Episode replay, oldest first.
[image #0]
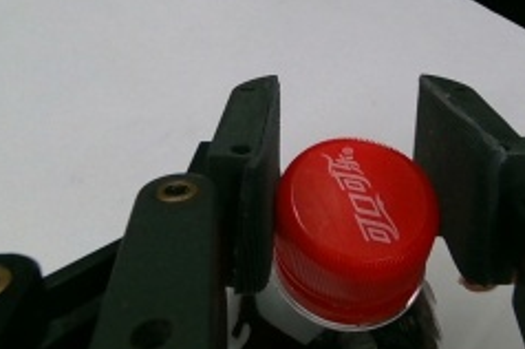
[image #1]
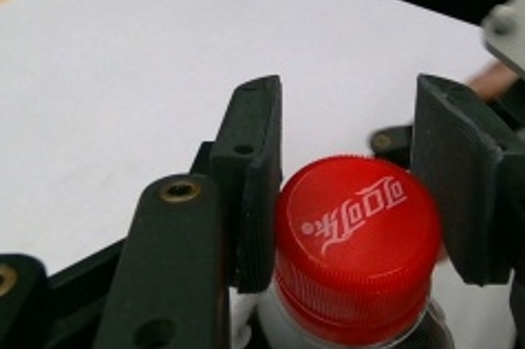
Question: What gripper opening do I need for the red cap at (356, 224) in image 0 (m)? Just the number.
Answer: 0.027

